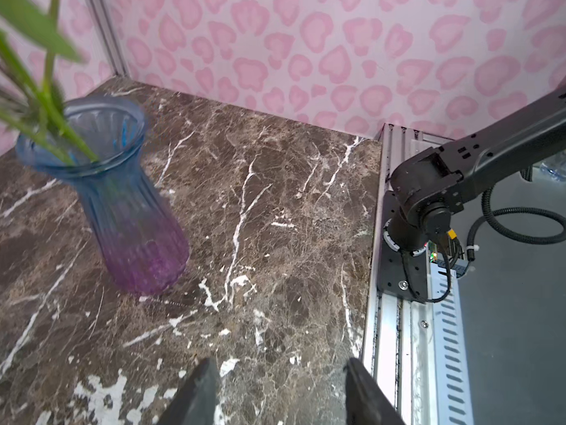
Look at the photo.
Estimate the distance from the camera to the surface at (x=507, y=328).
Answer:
The depth is 391 millimetres.
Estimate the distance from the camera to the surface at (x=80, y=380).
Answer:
The depth is 316 millimetres.
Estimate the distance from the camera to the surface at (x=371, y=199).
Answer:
The depth is 526 millimetres.
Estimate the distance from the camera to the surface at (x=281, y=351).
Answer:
The depth is 352 millimetres.
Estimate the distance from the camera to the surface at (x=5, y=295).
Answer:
The depth is 367 millimetres.
